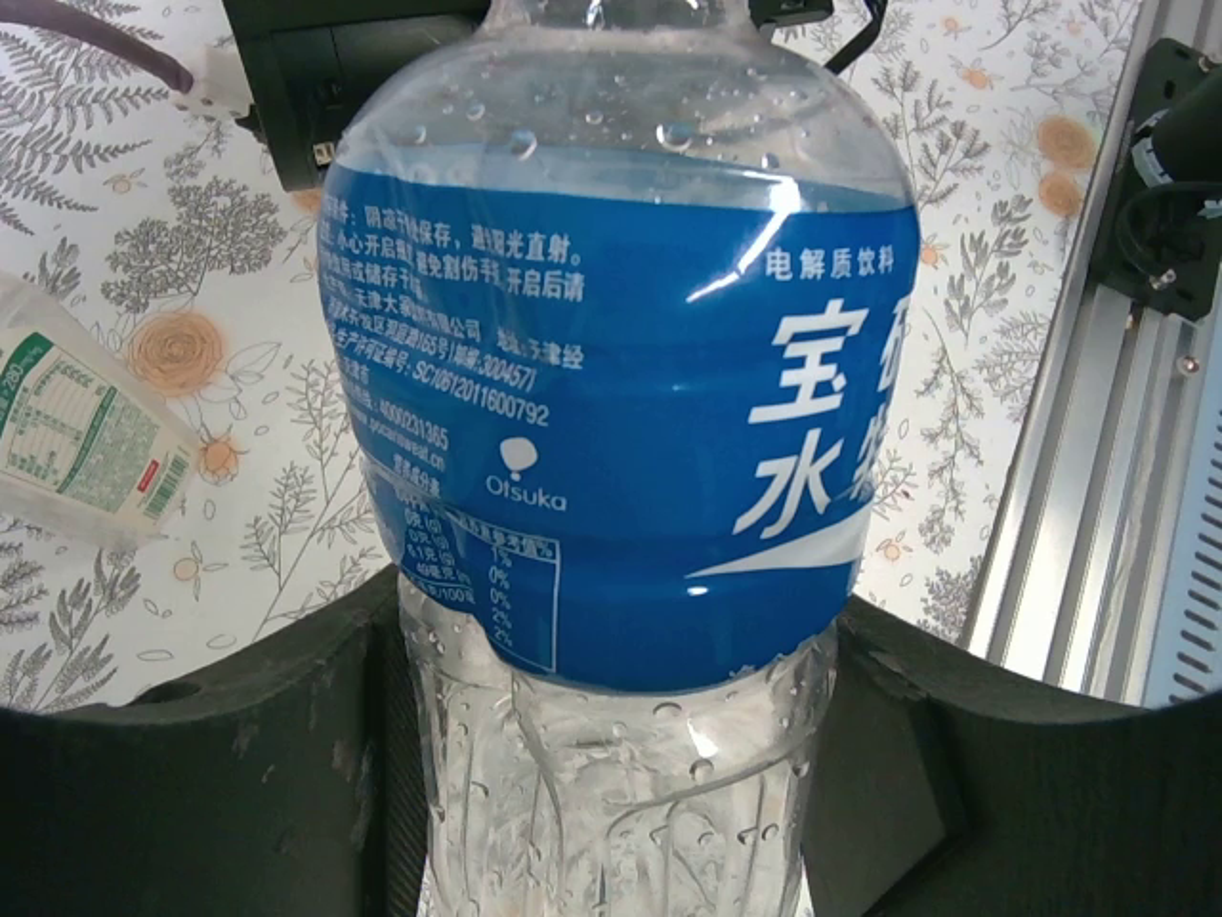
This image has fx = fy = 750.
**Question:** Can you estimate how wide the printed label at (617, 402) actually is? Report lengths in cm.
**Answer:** I'd put it at 5.5 centimetres.

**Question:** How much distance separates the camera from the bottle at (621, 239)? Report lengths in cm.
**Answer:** It's 5.8 centimetres away.

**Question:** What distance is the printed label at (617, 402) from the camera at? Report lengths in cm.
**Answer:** Around 6.1 centimetres.

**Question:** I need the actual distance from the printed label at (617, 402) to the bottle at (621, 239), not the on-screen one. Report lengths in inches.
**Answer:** approx 0.5 inches

